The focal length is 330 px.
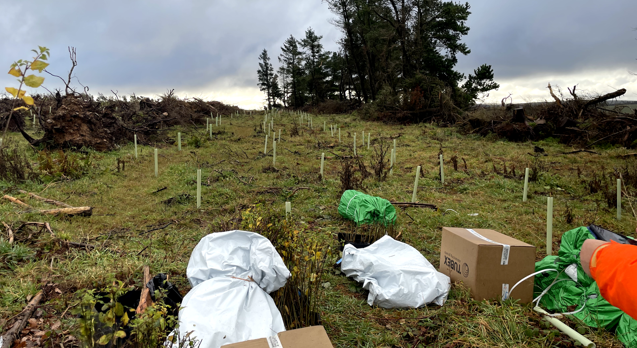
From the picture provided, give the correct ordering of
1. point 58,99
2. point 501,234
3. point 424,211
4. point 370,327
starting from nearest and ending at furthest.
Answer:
point 370,327, point 501,234, point 424,211, point 58,99

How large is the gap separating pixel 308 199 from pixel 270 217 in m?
3.12

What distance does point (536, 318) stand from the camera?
2639 mm

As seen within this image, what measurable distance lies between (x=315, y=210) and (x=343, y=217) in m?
0.65

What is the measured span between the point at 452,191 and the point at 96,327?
6.71 metres

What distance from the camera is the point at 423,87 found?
68.9 feet

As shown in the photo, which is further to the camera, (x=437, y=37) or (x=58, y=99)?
(x=437, y=37)

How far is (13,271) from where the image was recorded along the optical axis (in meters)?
3.13

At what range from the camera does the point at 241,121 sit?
2248 cm

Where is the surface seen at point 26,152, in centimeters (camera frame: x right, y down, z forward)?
(-857, -63, 956)

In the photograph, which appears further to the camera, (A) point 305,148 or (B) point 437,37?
(B) point 437,37

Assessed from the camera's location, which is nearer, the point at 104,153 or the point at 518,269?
the point at 518,269

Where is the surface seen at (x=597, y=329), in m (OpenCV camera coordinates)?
(2.00, 1.11, 2.37)

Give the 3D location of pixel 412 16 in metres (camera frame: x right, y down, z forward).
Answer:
(6.49, -10.91, 23.02)

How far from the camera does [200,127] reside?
57.8 ft

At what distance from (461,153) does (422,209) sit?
6183 mm

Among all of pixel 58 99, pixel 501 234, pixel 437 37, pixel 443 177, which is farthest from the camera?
pixel 437 37

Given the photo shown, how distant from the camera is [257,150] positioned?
1207cm

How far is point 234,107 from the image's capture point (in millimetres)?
31526

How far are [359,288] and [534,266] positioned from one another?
61.7 inches

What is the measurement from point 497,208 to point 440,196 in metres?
1.06

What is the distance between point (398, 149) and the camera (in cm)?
1221

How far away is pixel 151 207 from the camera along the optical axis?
575cm
